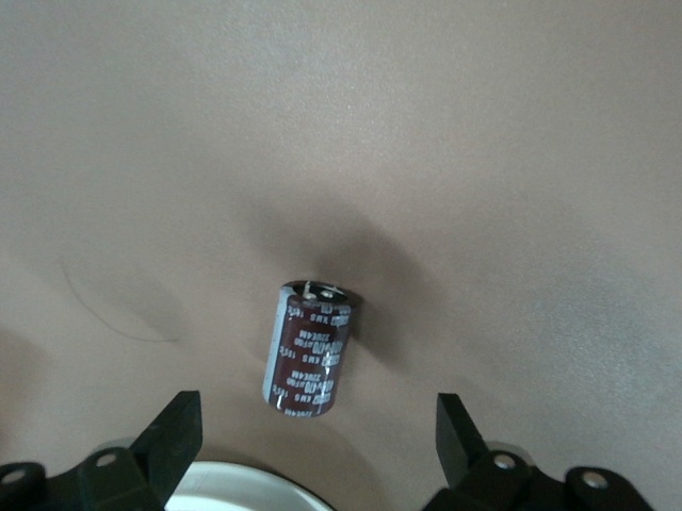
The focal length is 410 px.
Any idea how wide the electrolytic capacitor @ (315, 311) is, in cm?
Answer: 2.7
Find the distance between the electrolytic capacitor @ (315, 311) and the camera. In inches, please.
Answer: 5.8
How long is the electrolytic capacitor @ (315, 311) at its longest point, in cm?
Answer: 5.2
